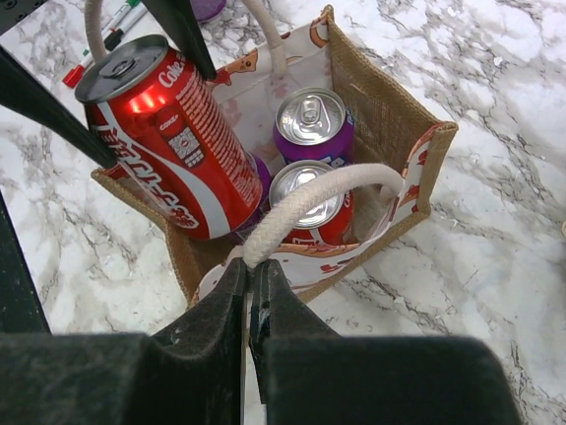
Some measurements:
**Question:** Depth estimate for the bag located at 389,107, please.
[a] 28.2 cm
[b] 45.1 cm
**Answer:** [a]

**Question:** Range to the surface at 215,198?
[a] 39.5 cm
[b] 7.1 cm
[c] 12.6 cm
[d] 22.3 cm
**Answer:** [d]

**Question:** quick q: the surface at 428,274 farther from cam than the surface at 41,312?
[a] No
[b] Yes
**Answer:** [a]

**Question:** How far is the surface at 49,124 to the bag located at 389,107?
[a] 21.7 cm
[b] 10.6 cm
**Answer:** [a]

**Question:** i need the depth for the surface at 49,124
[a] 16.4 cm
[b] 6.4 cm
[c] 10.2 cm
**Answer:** [a]

